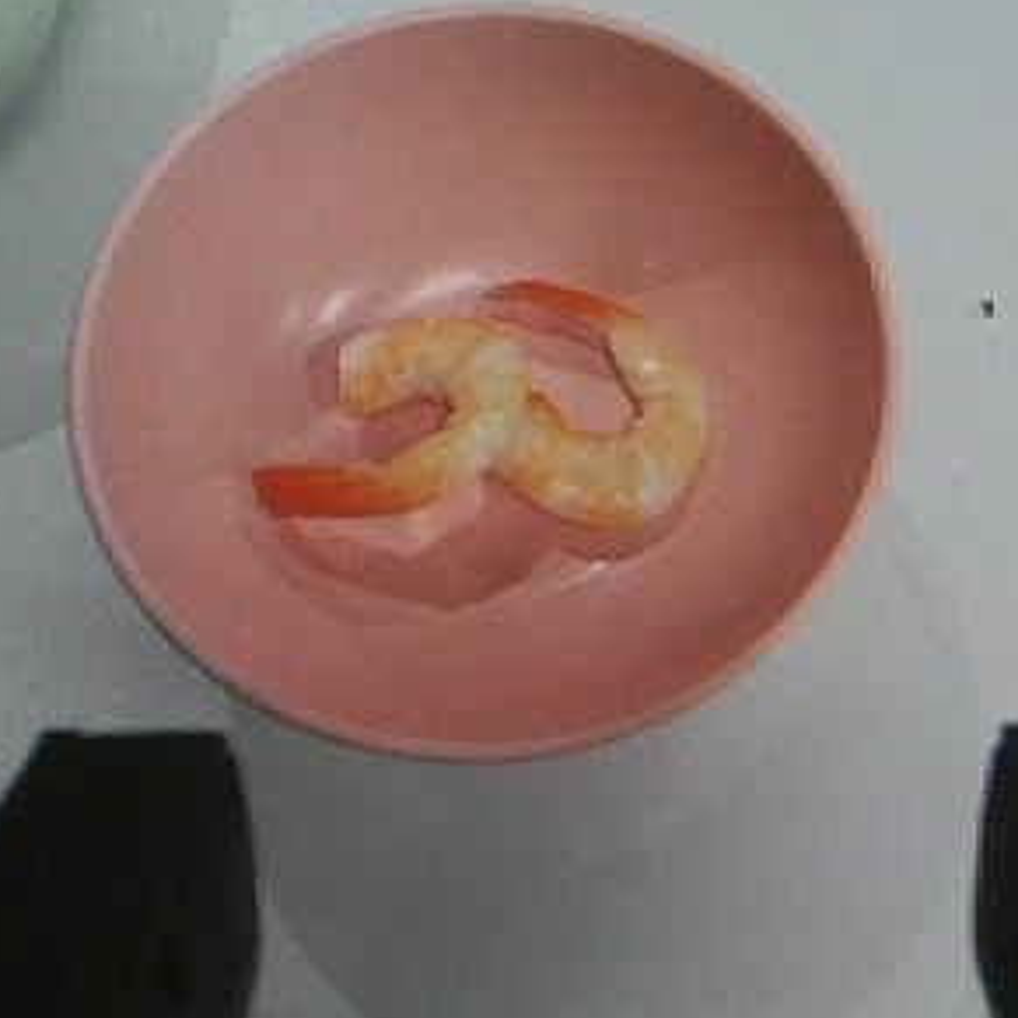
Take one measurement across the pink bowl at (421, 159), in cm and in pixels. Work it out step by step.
Real size ≈ 13.2 cm
Opposite edges: (75, 383), (890, 383)
Size in pixels = 890 − 75 = 815 px
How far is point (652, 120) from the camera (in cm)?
31.3
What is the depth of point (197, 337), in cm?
30.7
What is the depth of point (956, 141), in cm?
36.6
